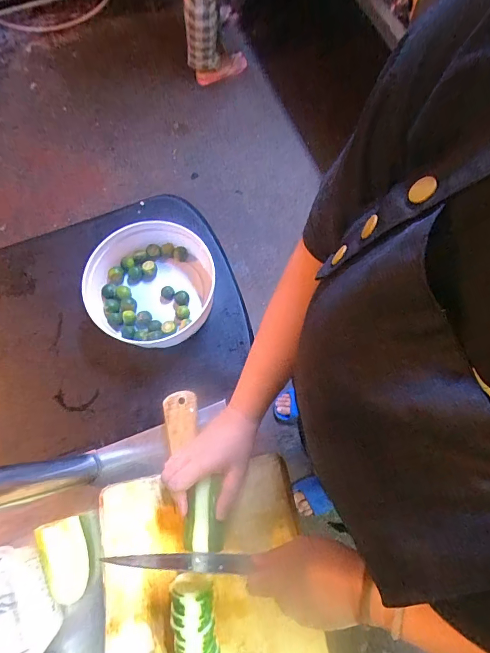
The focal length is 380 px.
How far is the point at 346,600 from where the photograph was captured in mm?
331

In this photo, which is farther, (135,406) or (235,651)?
(135,406)

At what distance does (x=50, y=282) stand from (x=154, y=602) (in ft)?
1.772

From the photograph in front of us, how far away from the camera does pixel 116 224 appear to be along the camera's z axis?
0.734m

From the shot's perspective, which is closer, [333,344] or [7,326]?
[333,344]

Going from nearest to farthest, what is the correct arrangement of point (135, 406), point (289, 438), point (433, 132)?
point (433, 132) < point (135, 406) < point (289, 438)

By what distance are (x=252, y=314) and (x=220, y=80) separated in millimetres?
1396

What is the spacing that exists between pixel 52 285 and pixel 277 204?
1169 millimetres

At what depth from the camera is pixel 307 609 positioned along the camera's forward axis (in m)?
0.344

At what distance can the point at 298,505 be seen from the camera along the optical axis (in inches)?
47.76

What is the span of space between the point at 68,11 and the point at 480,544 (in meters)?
2.428

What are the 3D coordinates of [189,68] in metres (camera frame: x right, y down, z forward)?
(-0.283, -1.307, 1.939)

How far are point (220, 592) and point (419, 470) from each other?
1.158ft

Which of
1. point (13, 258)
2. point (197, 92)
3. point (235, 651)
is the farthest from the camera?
point (197, 92)

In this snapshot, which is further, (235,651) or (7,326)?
(7,326)

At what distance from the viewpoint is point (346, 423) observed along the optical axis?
0.249 metres

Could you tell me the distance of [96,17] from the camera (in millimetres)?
1811

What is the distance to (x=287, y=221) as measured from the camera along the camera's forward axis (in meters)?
1.646

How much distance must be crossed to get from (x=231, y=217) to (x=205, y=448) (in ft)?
4.413

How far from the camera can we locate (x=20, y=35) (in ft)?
5.639

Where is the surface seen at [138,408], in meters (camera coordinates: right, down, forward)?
(-0.172, 0.133, 0.619)

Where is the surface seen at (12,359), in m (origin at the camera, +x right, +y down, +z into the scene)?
(-0.401, 0.057, 0.661)

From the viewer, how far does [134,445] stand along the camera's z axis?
1.756ft
